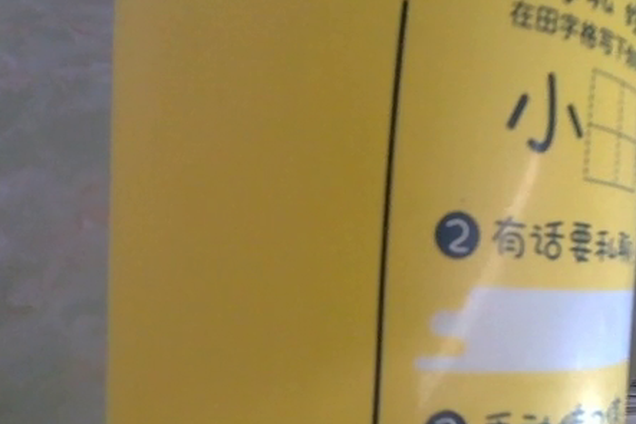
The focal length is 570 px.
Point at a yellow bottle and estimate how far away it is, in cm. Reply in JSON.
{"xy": [379, 112], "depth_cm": 5.1}
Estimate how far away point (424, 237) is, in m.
0.051
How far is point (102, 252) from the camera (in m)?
0.222
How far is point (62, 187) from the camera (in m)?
0.230
